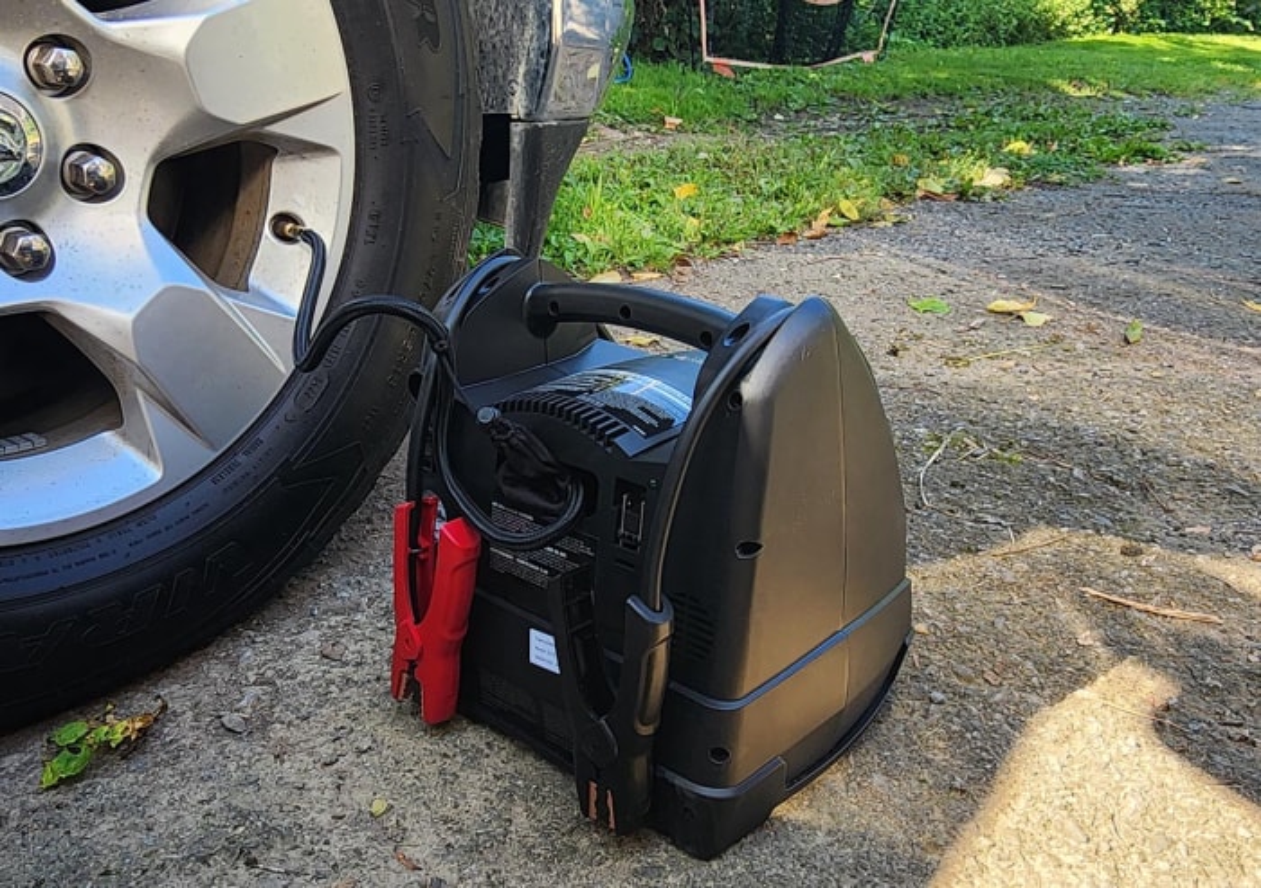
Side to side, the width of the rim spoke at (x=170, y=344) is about 0.087 meters.
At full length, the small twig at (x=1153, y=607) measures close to 0.096 meters.
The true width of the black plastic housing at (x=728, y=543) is 0.241 meters.
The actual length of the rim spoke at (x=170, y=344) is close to 0.143 meters.
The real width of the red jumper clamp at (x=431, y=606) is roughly 0.043 meters.
